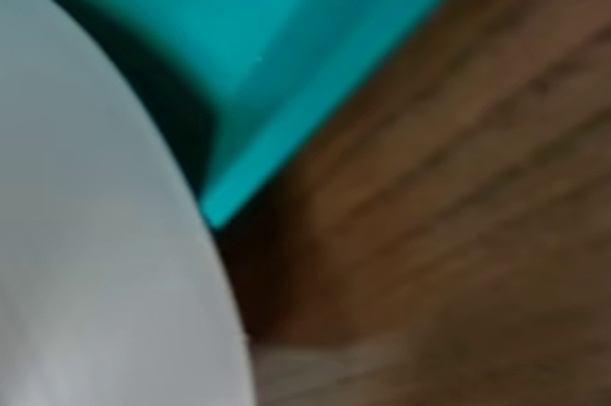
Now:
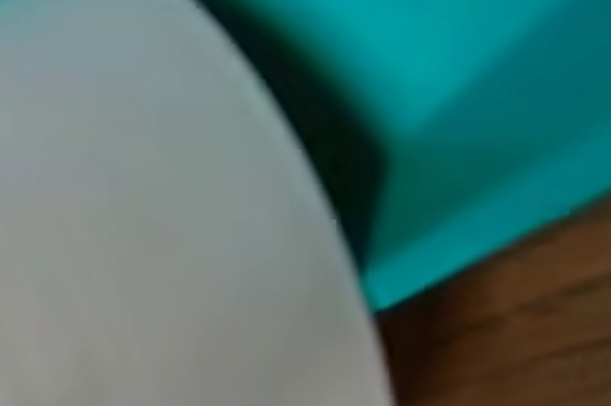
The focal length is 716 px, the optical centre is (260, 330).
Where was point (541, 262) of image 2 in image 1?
[340, 189]
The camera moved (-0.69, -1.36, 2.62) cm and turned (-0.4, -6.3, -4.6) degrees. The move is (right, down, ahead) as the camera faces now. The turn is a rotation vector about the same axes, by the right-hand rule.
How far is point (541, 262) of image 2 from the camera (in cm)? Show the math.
In image 1: (340, 189)
Lens distortion: small
With the camera's turn undone = (340, 189) rotated by (0.4, 6.3, 4.6) degrees = (433, 191)
Shift in x = 433 - 541 = -108 px
Pixels from centre = 433 - 260 = 173 px
Depth = (focal length · move right - pixels from centre · move ahead) / shift = (716 · (-0.69) - 173 · 2.62) / (-108) = (-494.04 - 453.26) / (-108) = -947.3 / (-108) = 8.8 cm
